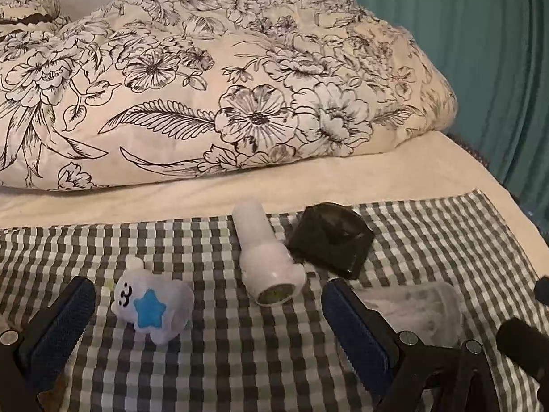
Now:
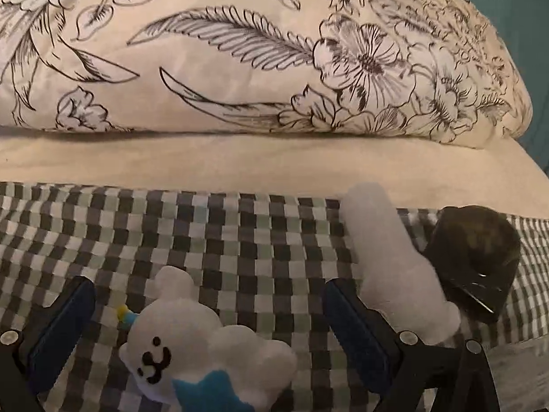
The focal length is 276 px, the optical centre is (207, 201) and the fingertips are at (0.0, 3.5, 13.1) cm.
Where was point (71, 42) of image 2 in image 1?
[62, 132]
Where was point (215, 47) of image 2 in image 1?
[151, 130]
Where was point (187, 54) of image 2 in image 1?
[134, 136]
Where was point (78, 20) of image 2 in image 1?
[64, 116]
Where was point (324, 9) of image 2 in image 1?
[224, 84]
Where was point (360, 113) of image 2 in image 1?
[254, 154]
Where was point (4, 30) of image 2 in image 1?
[13, 122]
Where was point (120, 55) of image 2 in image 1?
[95, 141]
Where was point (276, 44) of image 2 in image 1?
[190, 120]
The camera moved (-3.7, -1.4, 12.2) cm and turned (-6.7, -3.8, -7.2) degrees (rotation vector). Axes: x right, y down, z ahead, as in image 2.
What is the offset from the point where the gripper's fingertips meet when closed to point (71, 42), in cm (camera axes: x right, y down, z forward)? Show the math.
Match in image 1: (62, 132)
Lens distortion: too large to triangulate
Estimated depth ~ 17.0 cm
Right of the camera ~ -10.6 cm
Down from the camera ~ -12.4 cm
From the fingertips = (right, down, depth) - fingertips = (-10.6, -12.4, 17.0) - (0.0, 3.5, 13.1) = (-10.6, -15.9, 3.9) cm
Is that point where the fingertips would close? no
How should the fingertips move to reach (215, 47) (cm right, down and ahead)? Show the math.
Match in image 1: (151, 130)
Lens distortion: too large to triangulate
Estimated depth ~ 17.4 cm
Right of the camera ~ 0.6 cm
Down from the camera ~ -10.9 cm
From the fingertips = (right, down, depth) - fingertips = (0.6, -10.9, 17.4) - (0.0, 3.5, 13.1) = (0.6, -14.4, 4.3) cm
Is that point where the fingertips would close? no
